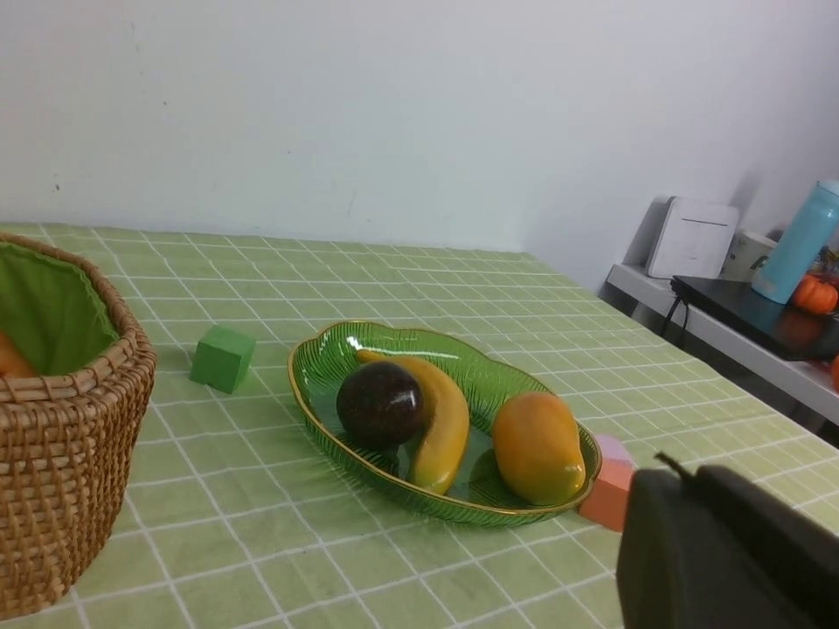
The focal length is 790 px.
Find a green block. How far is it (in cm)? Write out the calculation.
Location: (222, 356)
Opposite edges: (211, 386), (232, 330)
Apparent size = √((232 − 211)² + (386 − 330)²) = 60 px
Real size ≈ 4.7 cm
Distance = focal length × real size ÷ apparent size = 790 × 4.7 ÷ 60 = 61.9 cm
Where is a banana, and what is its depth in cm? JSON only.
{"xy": [440, 452], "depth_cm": 53.6}
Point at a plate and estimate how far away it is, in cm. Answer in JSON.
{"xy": [331, 363], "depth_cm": 67.5}
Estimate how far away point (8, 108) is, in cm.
72.3
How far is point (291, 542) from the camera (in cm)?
48.0
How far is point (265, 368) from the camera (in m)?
0.665
